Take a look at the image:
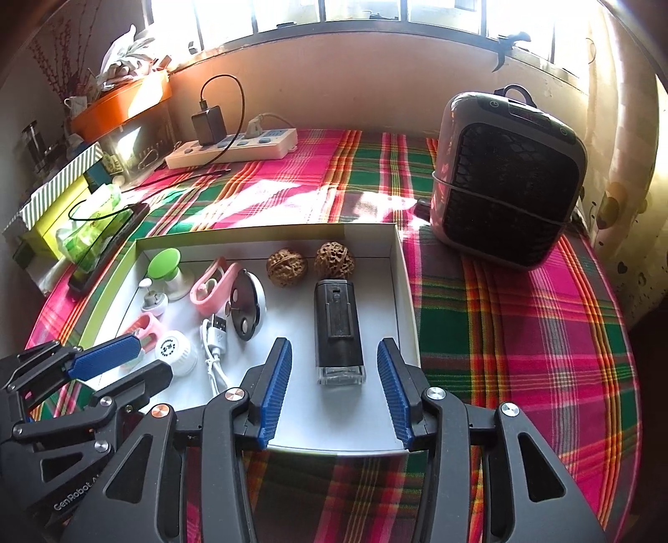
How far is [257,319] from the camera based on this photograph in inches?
5.72

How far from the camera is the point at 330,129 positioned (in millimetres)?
430

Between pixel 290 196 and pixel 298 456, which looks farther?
pixel 290 196

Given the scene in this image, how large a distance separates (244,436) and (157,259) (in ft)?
0.585

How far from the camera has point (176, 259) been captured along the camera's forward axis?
0.580ft

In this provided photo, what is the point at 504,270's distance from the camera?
188 mm

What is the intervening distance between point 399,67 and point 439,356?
17.26 inches

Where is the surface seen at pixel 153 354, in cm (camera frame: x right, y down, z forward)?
(-13.9, 5.8, 15.8)

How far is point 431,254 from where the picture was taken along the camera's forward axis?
205 millimetres

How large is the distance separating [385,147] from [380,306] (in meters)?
0.290

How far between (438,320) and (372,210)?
5.07 inches

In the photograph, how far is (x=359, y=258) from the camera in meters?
0.201

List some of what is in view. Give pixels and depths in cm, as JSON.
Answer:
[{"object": "white round jar", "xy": [175, 349], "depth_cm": 14.0}, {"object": "shallow white box", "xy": [403, 285], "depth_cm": 15.5}]

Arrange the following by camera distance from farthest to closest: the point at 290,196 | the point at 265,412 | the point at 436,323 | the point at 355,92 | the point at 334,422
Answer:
1. the point at 355,92
2. the point at 290,196
3. the point at 436,323
4. the point at 334,422
5. the point at 265,412

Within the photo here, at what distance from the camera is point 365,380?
0.451ft

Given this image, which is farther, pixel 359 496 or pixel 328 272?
pixel 328 272

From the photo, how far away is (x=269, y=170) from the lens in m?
0.320

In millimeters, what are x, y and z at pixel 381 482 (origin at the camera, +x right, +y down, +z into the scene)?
(26, 109, 105)
